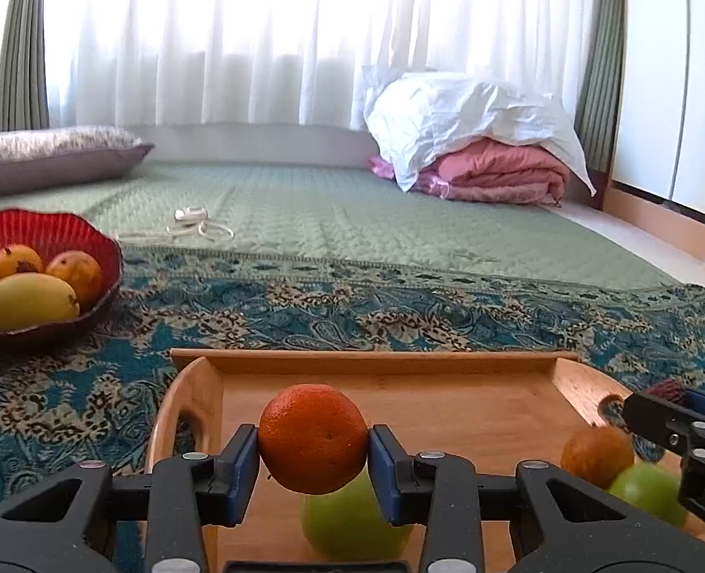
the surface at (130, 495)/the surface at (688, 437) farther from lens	The surface at (688, 437)
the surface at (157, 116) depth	1.506 metres
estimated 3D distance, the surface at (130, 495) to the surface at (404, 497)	0.059 metres
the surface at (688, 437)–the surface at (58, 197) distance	1.219 metres
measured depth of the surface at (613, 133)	1.594 metres
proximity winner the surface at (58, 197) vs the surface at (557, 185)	The surface at (58, 197)
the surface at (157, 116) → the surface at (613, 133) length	1.725 metres
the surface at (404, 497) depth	0.095 metres
